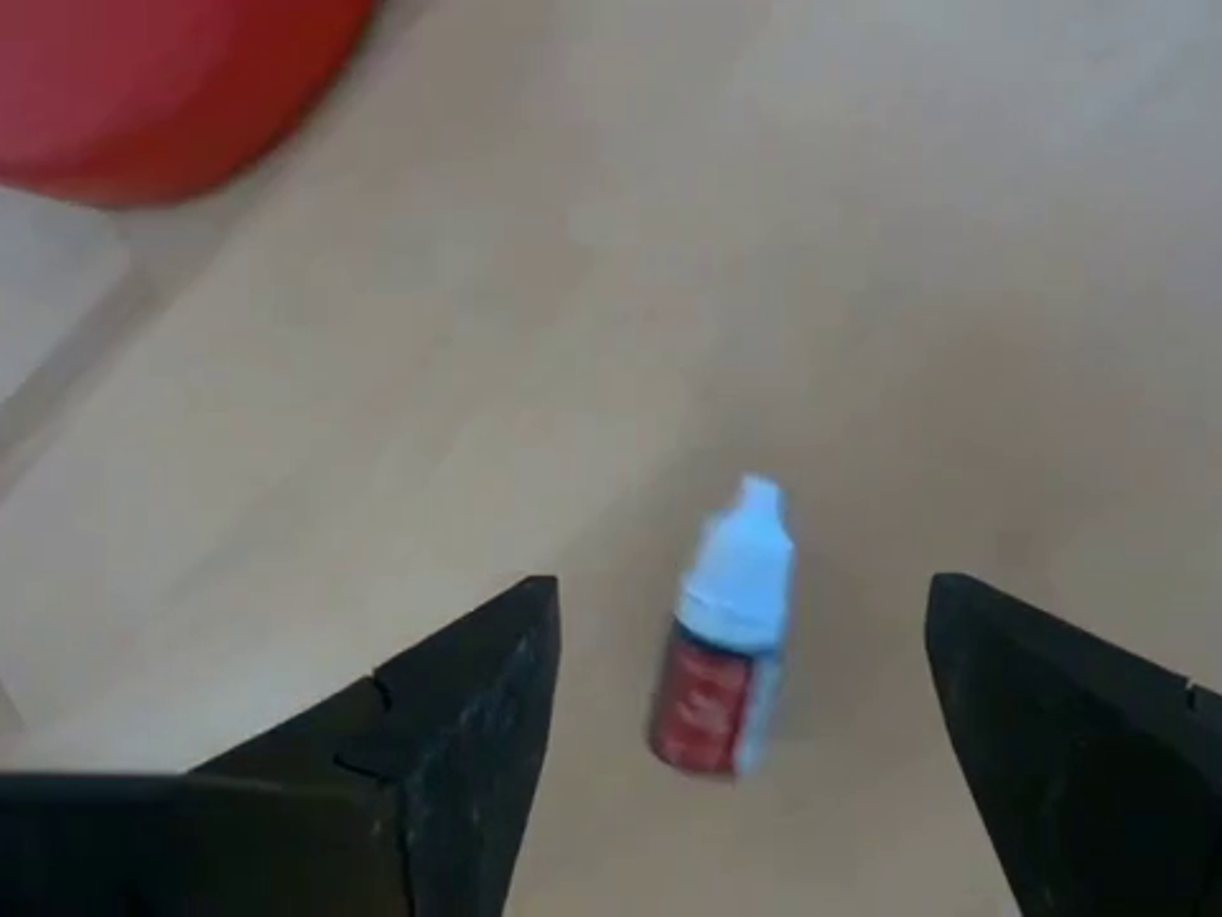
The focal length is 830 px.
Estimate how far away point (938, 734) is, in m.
0.147
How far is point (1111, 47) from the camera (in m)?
0.132
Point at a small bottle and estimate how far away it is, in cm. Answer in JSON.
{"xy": [724, 653], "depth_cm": 14.3}
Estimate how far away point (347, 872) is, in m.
0.052
